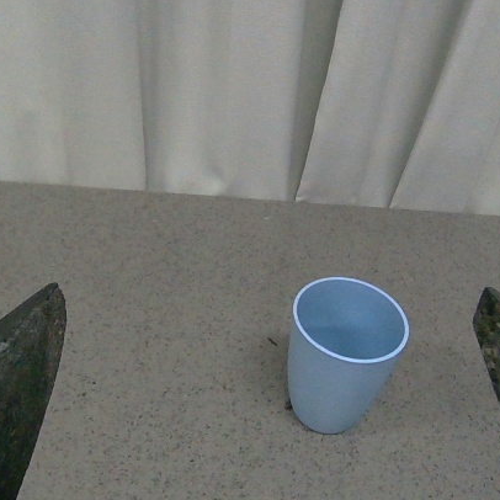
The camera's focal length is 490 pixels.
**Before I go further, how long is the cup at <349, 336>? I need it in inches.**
4.5 in

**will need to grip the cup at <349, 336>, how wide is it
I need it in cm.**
7.2 cm

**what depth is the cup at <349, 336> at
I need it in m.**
0.391 m

